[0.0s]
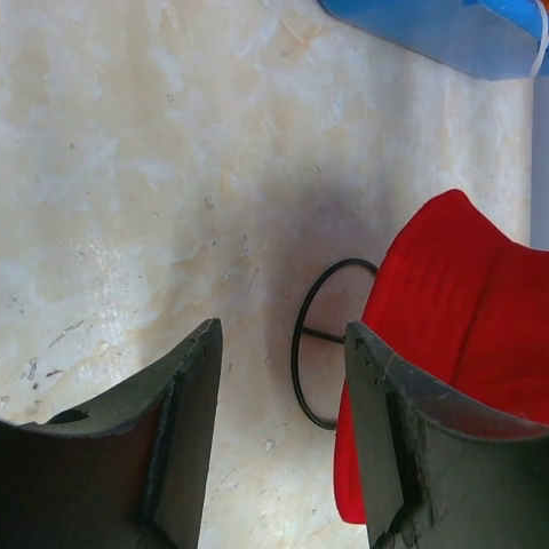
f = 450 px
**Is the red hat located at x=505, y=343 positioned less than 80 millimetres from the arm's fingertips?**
No.

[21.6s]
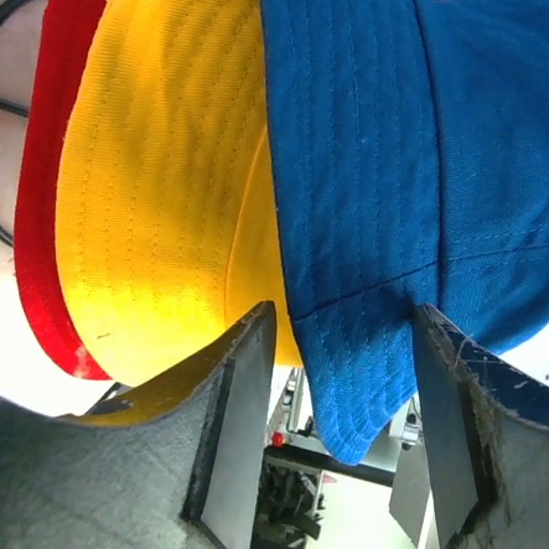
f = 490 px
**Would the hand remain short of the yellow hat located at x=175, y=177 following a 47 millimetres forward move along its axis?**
No.

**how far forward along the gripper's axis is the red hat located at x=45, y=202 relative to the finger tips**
19 millimetres.

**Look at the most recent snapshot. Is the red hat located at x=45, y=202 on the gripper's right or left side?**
Left.

